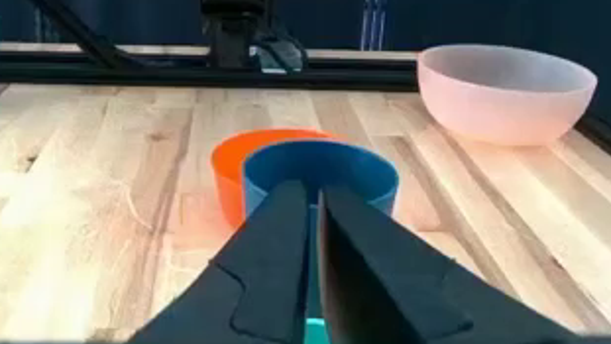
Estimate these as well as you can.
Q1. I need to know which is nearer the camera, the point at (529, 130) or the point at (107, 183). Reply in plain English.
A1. Should be the point at (107, 183).

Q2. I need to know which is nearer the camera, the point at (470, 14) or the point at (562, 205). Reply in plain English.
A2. Should be the point at (562, 205).

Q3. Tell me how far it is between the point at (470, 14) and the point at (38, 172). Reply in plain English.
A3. My estimate is 134.8 cm.

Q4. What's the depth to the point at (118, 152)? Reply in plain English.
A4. I'd estimate 57.0 cm.

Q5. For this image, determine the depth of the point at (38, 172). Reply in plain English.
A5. The point at (38, 172) sits about 52.2 cm away.

